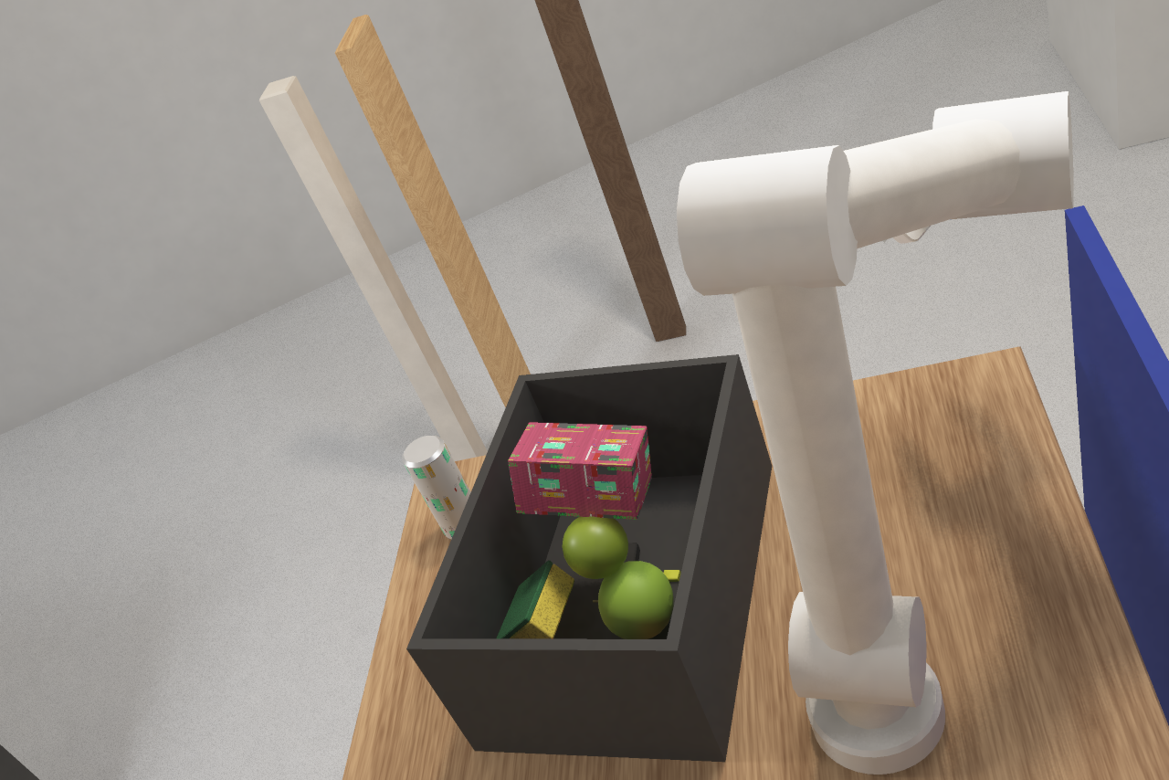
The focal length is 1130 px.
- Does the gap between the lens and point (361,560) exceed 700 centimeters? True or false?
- False
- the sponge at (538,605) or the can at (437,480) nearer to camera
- The sponge
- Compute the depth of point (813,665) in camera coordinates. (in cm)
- 93.4 centimeters
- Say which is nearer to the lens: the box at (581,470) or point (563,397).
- The box at (581,470)
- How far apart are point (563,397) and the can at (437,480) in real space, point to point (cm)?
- 17.6 centimeters
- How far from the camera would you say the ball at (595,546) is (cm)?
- 111.2 centimeters
